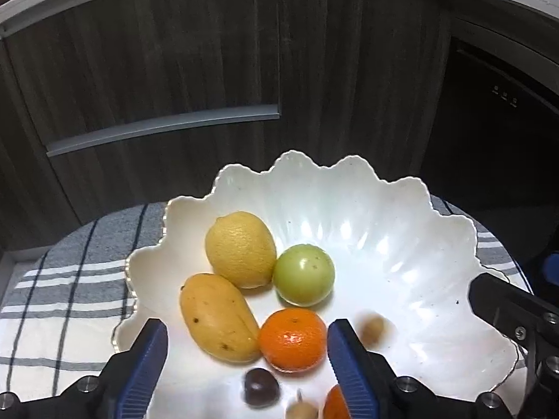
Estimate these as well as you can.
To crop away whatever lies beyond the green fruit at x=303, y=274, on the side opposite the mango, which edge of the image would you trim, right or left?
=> right
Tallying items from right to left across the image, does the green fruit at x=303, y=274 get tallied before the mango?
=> yes
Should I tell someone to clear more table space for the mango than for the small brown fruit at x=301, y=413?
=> yes
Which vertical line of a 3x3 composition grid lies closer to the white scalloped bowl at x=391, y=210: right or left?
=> right
